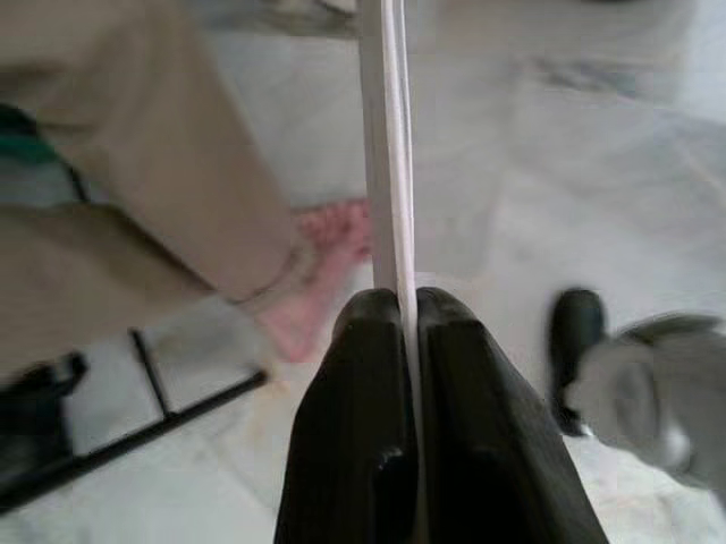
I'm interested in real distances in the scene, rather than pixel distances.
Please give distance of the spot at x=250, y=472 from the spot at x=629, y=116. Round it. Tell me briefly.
roughly 30 inches
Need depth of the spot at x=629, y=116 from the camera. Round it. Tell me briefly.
Roughly 24 inches from the viewpoint.
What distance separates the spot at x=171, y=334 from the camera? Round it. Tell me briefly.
31 inches, roughly.
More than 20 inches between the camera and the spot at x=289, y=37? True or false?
True.
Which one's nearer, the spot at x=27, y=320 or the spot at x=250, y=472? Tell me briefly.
The nearer one is the spot at x=27, y=320.
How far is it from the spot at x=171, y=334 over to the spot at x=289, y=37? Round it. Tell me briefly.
Around 22 inches.
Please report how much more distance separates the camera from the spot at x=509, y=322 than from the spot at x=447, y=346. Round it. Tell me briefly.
The spot at x=509, y=322 is 22 inches farther back.
